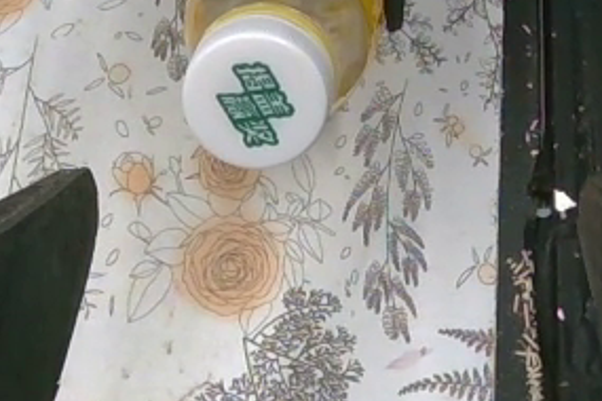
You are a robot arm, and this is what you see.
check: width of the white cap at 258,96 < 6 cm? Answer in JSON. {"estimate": true}
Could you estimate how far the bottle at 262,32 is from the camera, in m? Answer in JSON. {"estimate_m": 0.159}
